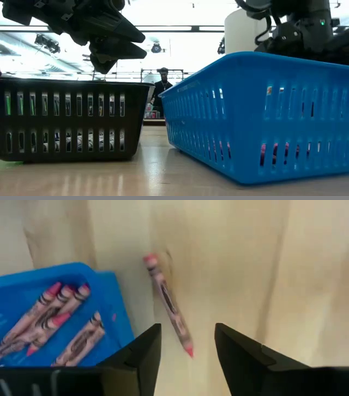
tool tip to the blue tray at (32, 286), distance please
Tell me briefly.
126 millimetres, roughly.
